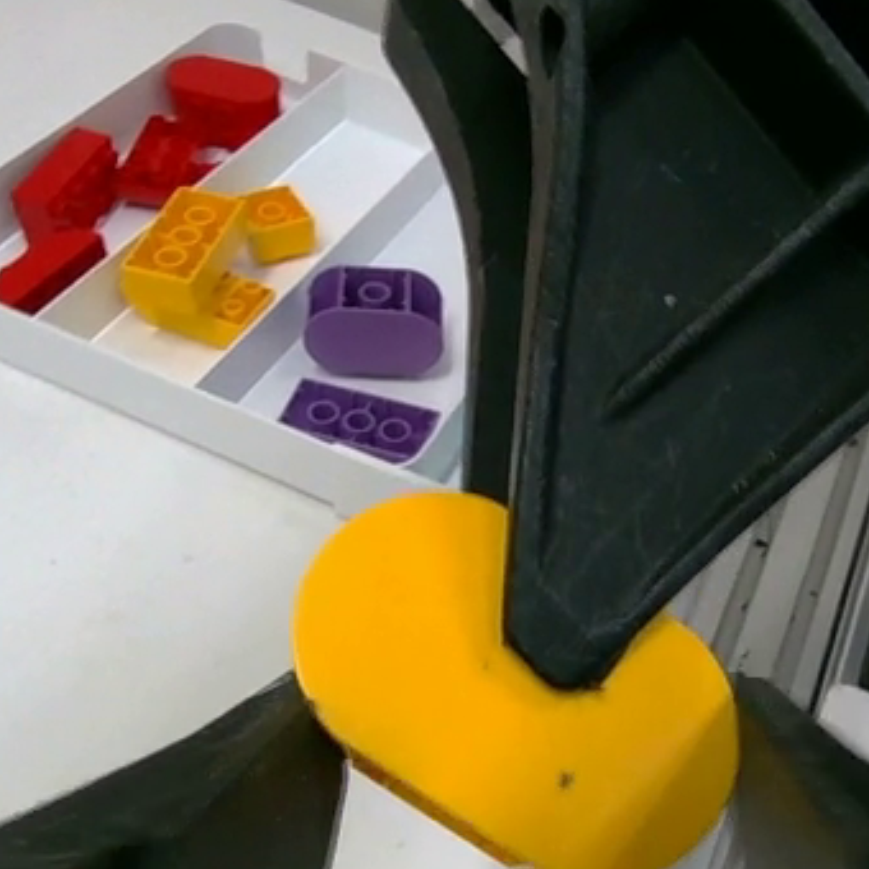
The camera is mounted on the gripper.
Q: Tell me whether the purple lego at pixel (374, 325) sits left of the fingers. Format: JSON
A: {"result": true}
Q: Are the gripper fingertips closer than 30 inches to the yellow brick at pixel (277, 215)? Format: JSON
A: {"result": true}
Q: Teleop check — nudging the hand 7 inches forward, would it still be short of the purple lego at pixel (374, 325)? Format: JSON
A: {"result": true}
